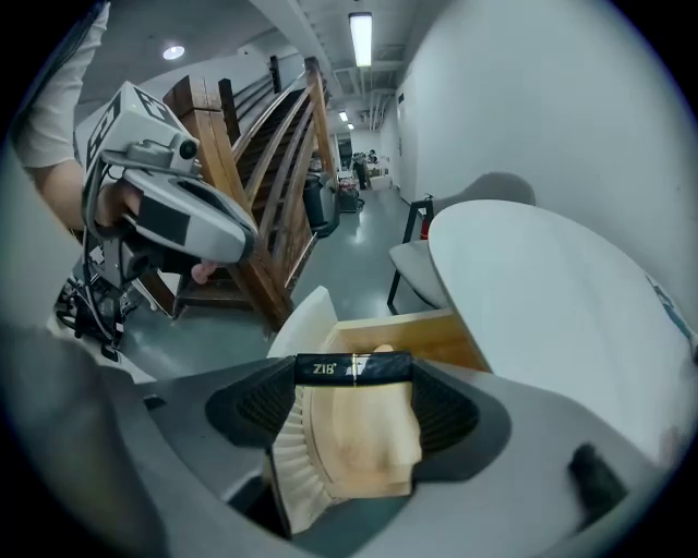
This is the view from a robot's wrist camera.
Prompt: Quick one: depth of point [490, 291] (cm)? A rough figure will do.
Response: It's 11 cm away.

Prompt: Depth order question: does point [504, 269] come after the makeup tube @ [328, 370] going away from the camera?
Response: yes

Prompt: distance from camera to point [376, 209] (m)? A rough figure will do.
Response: That's 2.67 m.

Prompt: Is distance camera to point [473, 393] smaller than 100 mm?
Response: yes

